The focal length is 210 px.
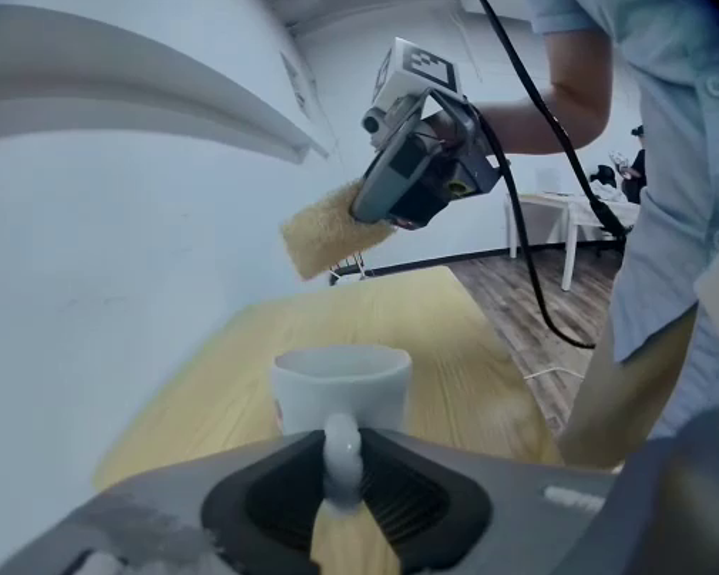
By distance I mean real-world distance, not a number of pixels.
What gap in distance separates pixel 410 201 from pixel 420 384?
192mm

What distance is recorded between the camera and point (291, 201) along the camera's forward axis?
124.3 cm

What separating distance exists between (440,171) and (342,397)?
8.02 inches

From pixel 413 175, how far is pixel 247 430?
318 millimetres

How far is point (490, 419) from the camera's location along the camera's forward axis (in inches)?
6.46

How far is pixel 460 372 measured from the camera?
0.229 metres

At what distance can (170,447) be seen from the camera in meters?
0.173

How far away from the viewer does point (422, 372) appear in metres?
0.244

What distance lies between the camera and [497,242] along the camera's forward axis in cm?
276.7

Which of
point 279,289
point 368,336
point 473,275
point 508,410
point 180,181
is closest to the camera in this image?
point 508,410

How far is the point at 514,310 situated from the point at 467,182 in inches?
77.17

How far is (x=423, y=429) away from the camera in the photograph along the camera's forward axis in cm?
17.3

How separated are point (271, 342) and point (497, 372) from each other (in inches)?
15.02

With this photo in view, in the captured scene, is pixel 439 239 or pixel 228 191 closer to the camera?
pixel 228 191

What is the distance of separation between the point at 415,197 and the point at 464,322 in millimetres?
215

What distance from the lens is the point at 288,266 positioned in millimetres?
1063

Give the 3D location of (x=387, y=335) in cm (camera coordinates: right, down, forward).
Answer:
(4.6, 7.5, 33.3)

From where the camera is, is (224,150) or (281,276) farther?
(281,276)

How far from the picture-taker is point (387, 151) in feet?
0.514

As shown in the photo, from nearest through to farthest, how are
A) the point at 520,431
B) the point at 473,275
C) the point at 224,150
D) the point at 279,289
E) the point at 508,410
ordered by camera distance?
the point at 520,431, the point at 508,410, the point at 224,150, the point at 279,289, the point at 473,275

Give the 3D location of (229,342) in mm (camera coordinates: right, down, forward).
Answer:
(-302, 123, 433)

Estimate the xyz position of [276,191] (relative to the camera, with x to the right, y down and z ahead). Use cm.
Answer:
(-42.7, -52.7, 106.8)
